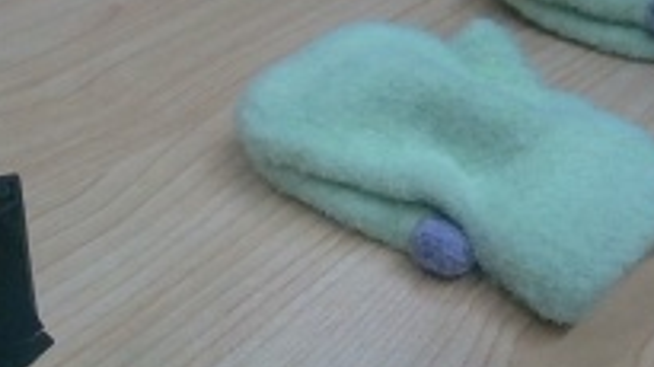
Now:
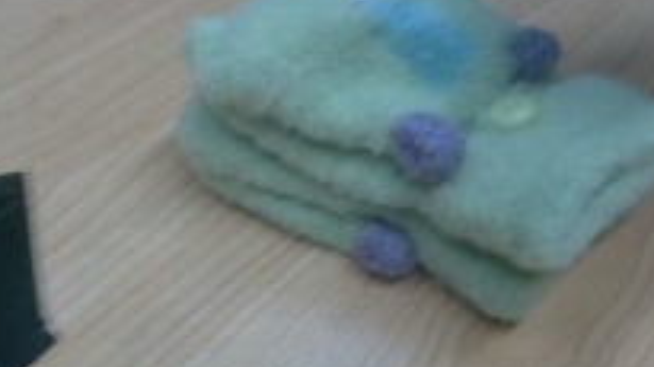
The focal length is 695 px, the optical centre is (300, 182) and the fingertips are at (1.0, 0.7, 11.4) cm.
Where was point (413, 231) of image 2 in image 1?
[468, 232]
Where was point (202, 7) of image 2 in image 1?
[255, 4]
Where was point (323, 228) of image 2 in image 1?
[378, 223]
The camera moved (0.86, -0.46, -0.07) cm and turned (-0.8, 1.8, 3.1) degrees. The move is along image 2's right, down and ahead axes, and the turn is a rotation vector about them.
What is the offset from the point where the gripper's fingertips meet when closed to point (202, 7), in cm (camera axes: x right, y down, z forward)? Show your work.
Same point in image 1: (255, 4)
Lens distortion: small
Corrected for the turn = (255, 4) rotated by (0.8, -1.8, -3.1) degrees = (223, -4)
Shift in x = 223 − 202 = 21 px
Pixels from centre = 223 − 300 = -77 px
Depth = (focal length × move right − pixels from centre × move ahead) ÷ shift = (695 × 0.86 − (-77) × (-0.07)) ÷ 21 = (597.7 − 5.39) ÷ 21 = 592.31 ÷ 21 = 28.2 cm
Right of the camera = (x − centre x) × depth ÷ focal length = (202 − 300) × 28.2 ÷ 695 = -4.0 cm
Down from the camera = (y − centre y) × depth ÷ focal length = (7 − 182) × 28.2 ÷ 695 = -7.1 cm
From the fingertips = (right, down, depth) − fingertips = (-4.0, -7.1, 28.2) − (1.0, 0.7, 11.4) = (-5.0, -7.8, 16.8) cm
If I closed now, would that point be between the fingertips? no
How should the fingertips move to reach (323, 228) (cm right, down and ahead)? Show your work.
Same point in image 1: (378, 223)
Lens distortion: small
Corrected for the turn = (378, 223) rotated by (0.8, -1.8, -3.1) degrees = (358, 209)
Shift in x = 358 − 323 = 35 px
Pixels from centre = 358 − 300 = 58 px
Depth = (focal length × move right − pixels from centre × move ahead) ÷ shift = (695 × 0.86 − 58 × (-0.07)) ÷ 35 = (597.7 − (-4.06)) ÷ 35 = 601.76 ÷ 35 = 17.2 cm
Right of the camera = (x − centre x) × depth ÷ focal length = (323 − 300) × 17.2 ÷ 695 = 0.6 cm
Down from the camera = (y − centre y) × depth ÷ focal length = (228 − 182) × 17.2 ÷ 695 = 1.1 cm
From the fingertips = (right, down, depth) − fingertips = (0.6, 1.1, 17.2) − (1.0, 0.7, 11.4) = (-0.4, 0.4, 5.8) cm
If I closed now, would that point be between the fingertips? no
